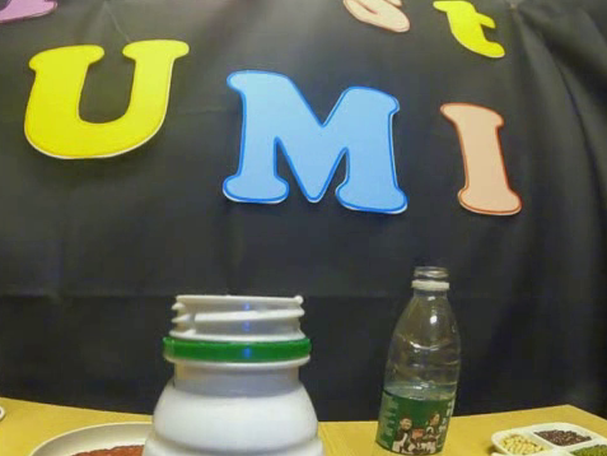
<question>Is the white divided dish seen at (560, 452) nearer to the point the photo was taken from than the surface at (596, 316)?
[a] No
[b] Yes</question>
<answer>b</answer>
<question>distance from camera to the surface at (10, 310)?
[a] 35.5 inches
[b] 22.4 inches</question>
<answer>b</answer>
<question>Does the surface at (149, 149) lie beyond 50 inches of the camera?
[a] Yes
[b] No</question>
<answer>b</answer>
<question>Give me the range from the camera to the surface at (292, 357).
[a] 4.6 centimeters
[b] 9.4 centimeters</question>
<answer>b</answer>
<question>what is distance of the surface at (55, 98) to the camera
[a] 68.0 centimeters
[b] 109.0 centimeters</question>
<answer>a</answer>
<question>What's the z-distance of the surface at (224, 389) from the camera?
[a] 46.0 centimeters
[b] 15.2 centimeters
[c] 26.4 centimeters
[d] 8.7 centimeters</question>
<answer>d</answer>
